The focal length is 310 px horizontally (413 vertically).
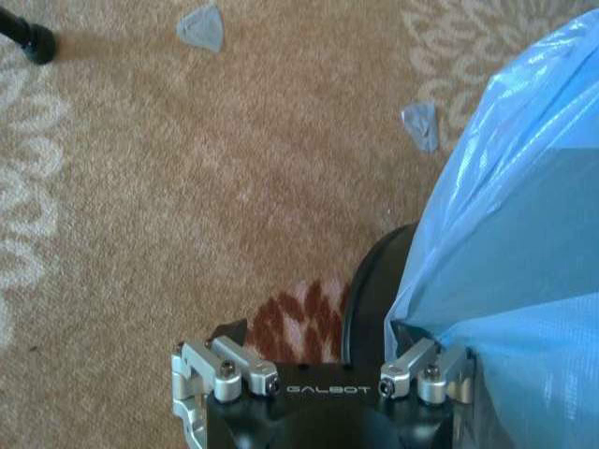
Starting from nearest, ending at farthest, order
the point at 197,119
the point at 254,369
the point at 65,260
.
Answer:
the point at 254,369 → the point at 65,260 → the point at 197,119

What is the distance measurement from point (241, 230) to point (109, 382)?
0.163m

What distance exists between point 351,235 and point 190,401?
0.246 meters

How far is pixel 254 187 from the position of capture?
35.0 cm

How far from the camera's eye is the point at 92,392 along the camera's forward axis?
10.88 inches

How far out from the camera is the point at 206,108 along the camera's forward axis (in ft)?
1.190

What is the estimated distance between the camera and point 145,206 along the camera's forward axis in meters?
0.323

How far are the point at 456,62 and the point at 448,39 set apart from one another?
0.100 ft

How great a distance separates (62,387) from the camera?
273 millimetres

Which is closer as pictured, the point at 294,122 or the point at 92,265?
the point at 92,265

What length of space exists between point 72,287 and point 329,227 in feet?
0.873

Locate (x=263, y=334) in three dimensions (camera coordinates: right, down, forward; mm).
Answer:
(-42, 83, 315)

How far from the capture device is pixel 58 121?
32.8cm

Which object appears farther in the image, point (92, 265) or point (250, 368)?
point (92, 265)

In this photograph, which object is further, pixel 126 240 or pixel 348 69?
pixel 348 69

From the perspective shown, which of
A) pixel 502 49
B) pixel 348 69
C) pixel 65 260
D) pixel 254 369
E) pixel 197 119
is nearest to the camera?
pixel 254 369

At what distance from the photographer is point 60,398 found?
0.889 ft

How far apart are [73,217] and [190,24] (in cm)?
22.1

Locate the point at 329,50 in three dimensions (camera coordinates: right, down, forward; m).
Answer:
(0.035, -0.181, 0.414)

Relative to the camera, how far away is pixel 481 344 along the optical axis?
14.4 cm

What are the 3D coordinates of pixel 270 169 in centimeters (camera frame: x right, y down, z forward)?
(-3.9, -5.1, 35.9)

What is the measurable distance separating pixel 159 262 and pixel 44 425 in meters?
0.138

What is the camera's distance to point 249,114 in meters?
0.371
